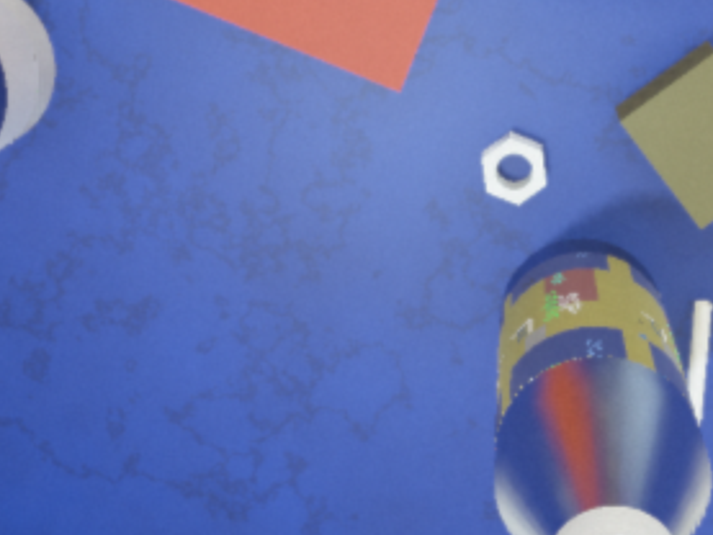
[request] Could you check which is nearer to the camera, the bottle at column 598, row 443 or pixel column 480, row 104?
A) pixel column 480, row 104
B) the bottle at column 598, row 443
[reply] B
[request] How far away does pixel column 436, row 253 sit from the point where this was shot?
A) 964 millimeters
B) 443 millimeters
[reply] B
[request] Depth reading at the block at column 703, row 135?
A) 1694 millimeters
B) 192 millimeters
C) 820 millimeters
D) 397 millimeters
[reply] D
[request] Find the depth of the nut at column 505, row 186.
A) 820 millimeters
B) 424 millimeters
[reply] B
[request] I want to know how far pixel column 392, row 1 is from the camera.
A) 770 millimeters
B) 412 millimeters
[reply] B
